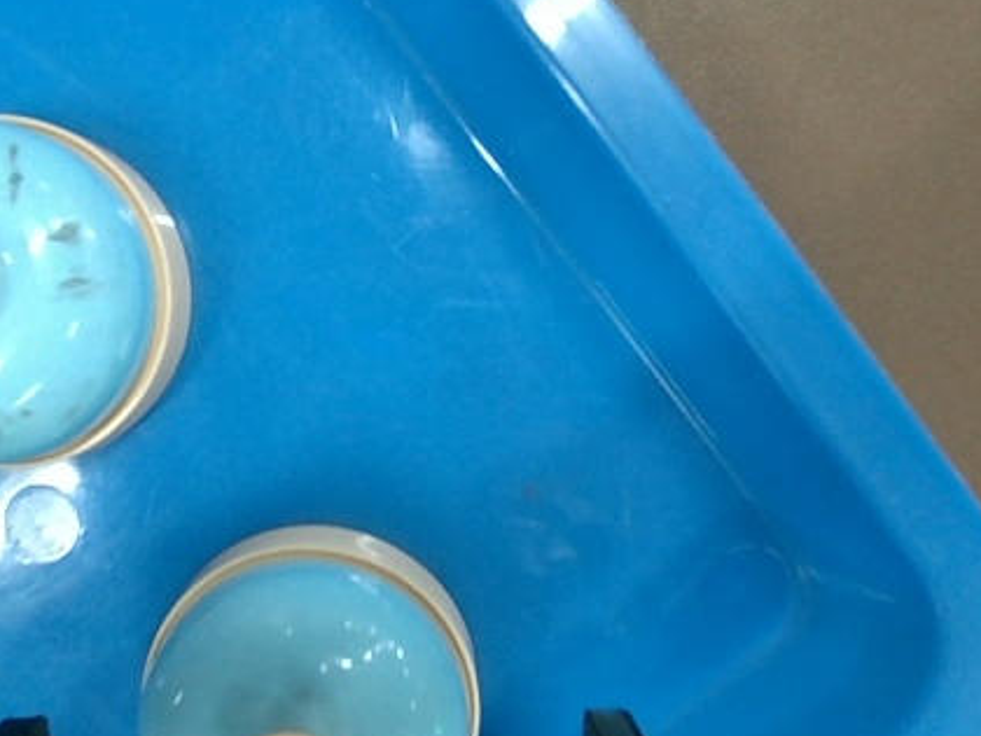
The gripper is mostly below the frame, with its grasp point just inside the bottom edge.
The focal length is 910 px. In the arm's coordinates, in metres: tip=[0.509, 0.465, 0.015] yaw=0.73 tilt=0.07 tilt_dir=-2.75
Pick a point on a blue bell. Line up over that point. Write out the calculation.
Blue bell: pixel (304, 716)
Spot straight below the gripper: (317, 730)
Error right in the image ≈ 0.001 m
Error up in the image ≈ 0.011 m
Image right, in the arm's axes = (cos(yaw), sin(yaw)) = (cos(0.73), sin(0.73)) = (0.745, 0.667)
Image up, in the arm's axes = (-sin(yaw), cos(yaw)) = (-0.667, 0.745)
Move = error right × image right + error up × image up = 0.001 × (0.745, 0.667) + 0.011 × (-0.667, 0.745) = (-0.007, 0.009) m
Target = tip + move = (0.509, 0.465) + (-0.007, 0.009) = (0.502, 0.474) m
Distance to move = √((-0.007)² + 0.009²) = 0.011 m
Already lined up (within 0.02 m)? 0.011 < 0.02, so yes
